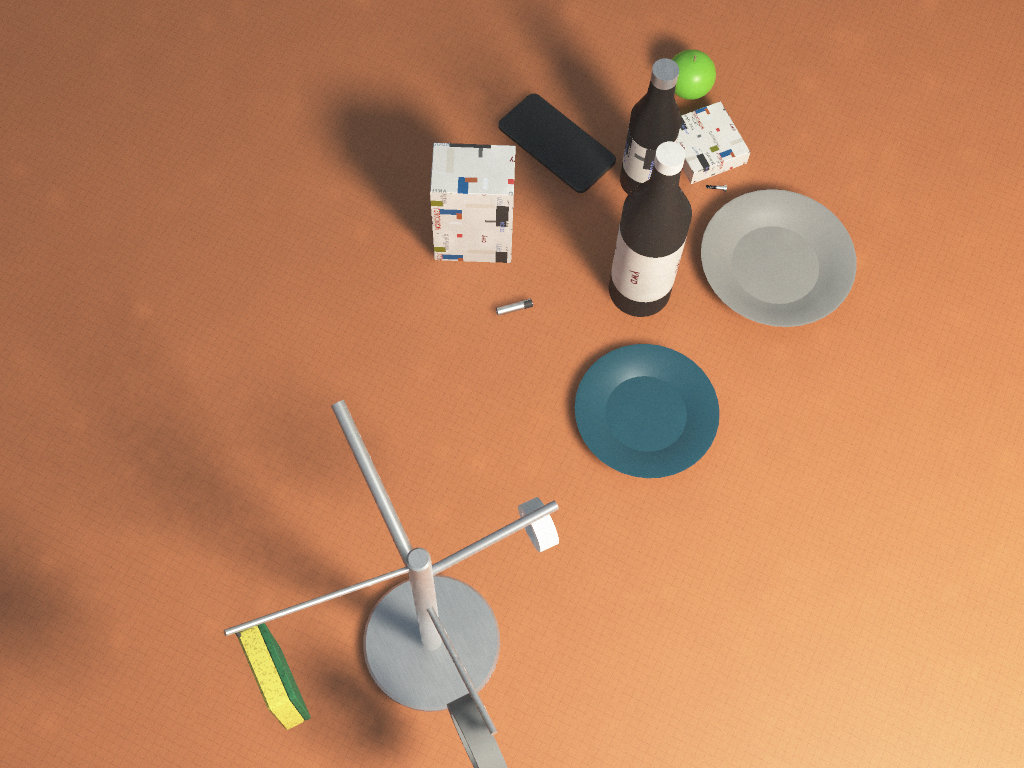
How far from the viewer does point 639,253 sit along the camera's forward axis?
1.510 metres

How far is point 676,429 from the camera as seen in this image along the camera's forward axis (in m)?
1.587

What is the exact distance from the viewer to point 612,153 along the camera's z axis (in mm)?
1731

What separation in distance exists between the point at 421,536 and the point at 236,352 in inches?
12.58

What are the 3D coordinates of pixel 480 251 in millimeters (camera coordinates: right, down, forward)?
(-38, -160, 1649)

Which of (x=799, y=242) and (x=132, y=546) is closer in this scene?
(x=132, y=546)

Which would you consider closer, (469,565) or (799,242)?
(469,565)

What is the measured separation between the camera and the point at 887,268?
5.515ft

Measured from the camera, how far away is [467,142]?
5.713 feet

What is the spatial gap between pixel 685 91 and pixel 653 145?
0.176 meters

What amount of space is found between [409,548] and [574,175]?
63.7cm

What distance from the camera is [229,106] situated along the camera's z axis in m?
1.756

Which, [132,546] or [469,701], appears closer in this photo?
[469,701]

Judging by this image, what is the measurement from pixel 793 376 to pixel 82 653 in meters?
0.868

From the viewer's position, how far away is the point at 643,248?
1497mm

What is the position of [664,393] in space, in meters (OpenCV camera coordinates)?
(0.180, 0.011, 1.605)

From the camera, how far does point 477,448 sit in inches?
62.12
